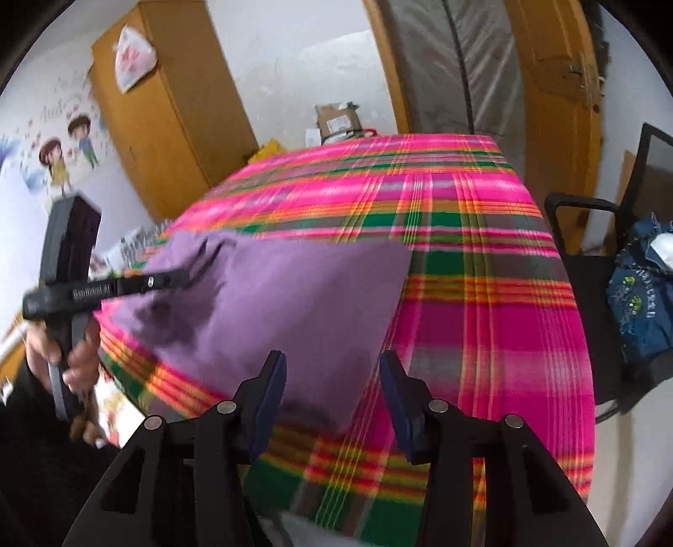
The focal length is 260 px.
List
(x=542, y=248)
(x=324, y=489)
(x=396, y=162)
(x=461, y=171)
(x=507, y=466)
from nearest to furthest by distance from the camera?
(x=507, y=466)
(x=324, y=489)
(x=542, y=248)
(x=461, y=171)
(x=396, y=162)

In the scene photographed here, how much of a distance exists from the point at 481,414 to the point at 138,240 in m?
1.05

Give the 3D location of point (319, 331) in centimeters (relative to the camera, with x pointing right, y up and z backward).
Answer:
(-1.3, -3.1, -18.9)

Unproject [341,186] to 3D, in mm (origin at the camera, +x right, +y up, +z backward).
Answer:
(8, 169, -406)

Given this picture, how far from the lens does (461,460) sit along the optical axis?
0.05 meters

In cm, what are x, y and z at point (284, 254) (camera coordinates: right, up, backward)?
(-5.3, 3.5, -26.3)

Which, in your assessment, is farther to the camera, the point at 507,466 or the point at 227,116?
the point at 227,116

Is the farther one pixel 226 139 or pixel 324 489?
pixel 226 139

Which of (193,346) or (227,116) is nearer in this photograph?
(193,346)

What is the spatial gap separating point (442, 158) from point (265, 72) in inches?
58.06

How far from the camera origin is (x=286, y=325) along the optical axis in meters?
0.20

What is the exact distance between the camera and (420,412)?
0.07 m

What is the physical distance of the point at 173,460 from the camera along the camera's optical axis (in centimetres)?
5.7

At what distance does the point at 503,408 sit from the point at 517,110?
185.4 cm

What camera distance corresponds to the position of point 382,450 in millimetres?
125

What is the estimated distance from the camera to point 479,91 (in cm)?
107.6

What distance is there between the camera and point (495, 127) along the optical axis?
1.21 m

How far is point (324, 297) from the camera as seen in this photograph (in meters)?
0.21

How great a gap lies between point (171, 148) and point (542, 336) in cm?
160.1

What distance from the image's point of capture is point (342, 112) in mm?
1180

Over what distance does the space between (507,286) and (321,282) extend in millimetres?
159

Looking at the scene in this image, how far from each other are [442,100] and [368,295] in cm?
169.8

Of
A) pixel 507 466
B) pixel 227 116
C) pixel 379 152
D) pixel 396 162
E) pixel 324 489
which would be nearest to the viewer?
pixel 507 466
